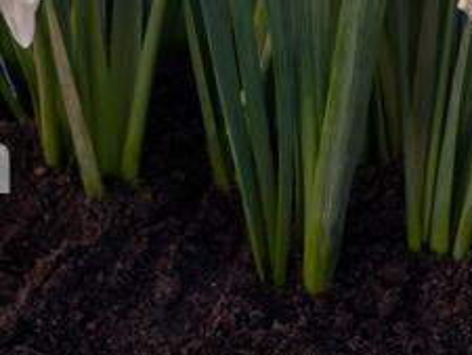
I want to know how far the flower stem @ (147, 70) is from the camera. 30.5 in
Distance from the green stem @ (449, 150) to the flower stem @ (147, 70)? 3.8 in
